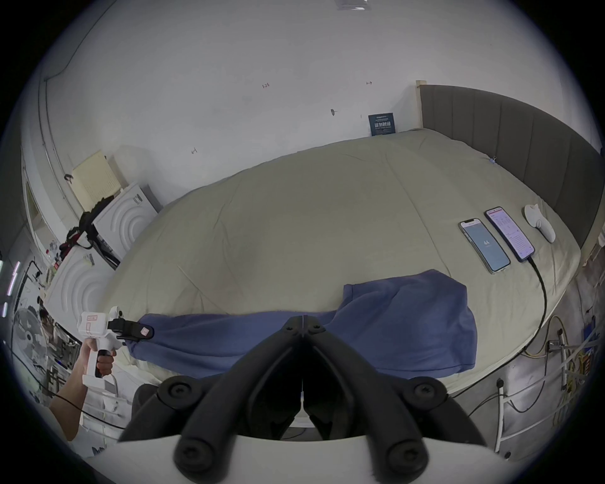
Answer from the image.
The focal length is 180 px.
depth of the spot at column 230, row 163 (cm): 112.3
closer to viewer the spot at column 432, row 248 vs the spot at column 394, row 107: spot at column 432, row 248
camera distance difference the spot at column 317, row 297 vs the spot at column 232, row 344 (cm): 5.8
